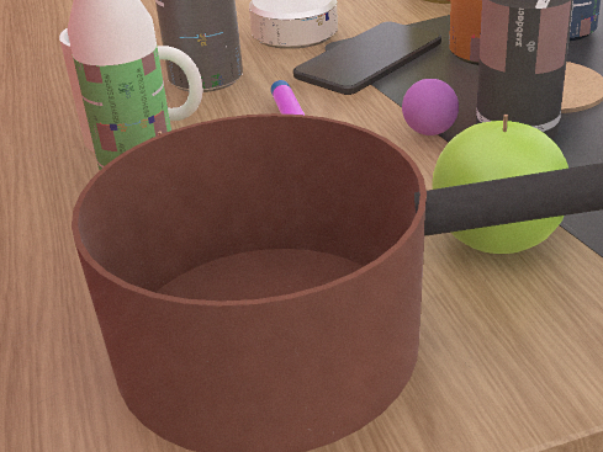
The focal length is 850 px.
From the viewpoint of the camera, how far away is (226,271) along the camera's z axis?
20.31 inches

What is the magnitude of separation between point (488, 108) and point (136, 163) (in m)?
0.273

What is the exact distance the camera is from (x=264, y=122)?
1.589 ft

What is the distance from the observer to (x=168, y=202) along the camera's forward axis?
0.489 metres

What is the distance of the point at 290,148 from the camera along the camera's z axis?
49.1cm

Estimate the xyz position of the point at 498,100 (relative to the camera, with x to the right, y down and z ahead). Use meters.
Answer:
(0.141, -0.090, 0.599)

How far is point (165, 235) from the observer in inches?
19.55

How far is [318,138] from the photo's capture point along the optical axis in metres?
0.482

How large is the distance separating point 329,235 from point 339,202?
27 millimetres

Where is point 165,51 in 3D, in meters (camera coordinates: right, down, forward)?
(-0.099, -0.128, 0.624)

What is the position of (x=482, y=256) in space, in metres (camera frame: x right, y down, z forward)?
(0.111, 0.019, 0.517)

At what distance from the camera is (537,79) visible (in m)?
0.581

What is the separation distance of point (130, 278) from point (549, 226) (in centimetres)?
24.0

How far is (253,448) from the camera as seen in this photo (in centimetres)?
39.7

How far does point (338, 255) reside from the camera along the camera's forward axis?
520mm
